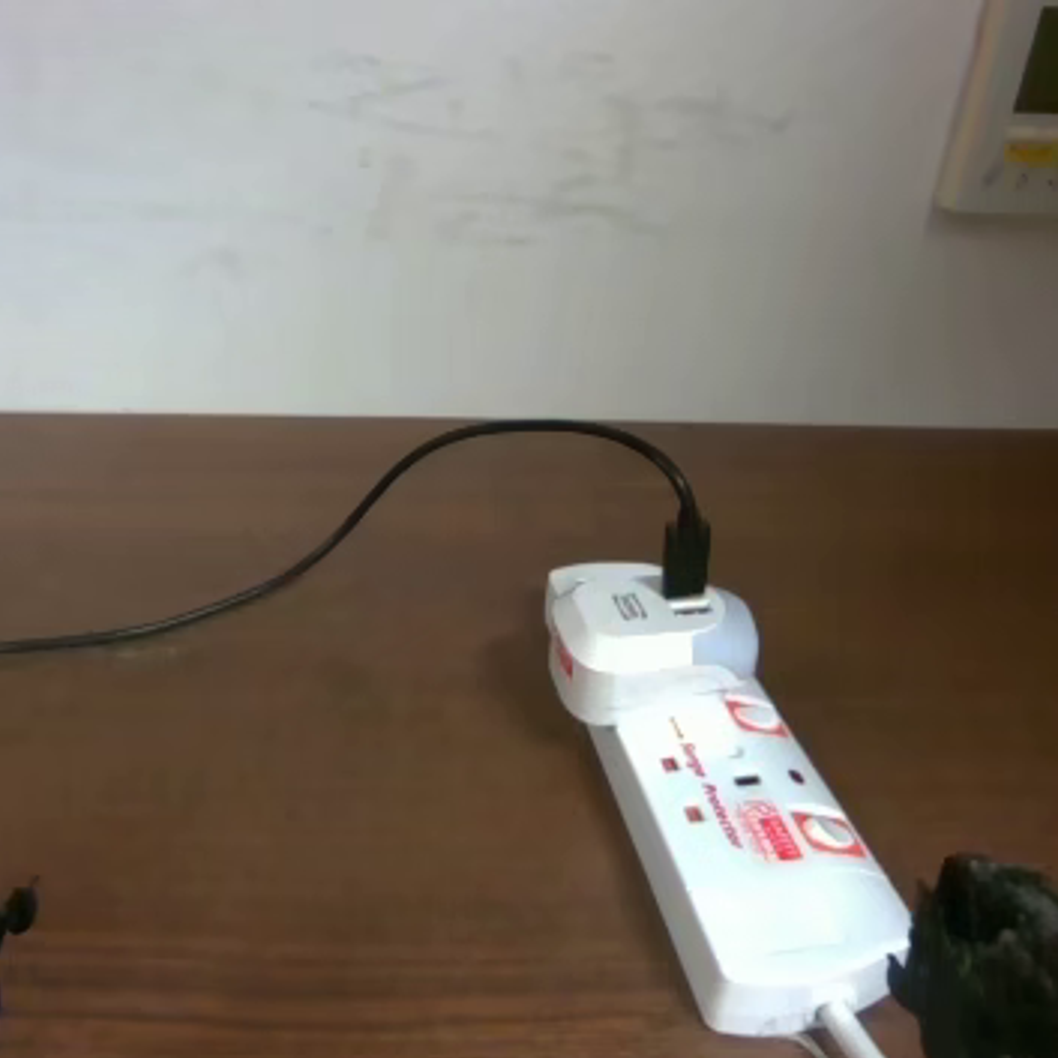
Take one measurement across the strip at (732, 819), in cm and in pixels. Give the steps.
Actual size ≈ 6.8 cm
Edge pixels: (639, 862), (822, 779)
Size in the image = √((822 - 639)² + (862 - 779)²) = 201 px
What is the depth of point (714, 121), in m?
0.55
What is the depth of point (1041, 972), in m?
0.08
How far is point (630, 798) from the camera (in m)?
0.32
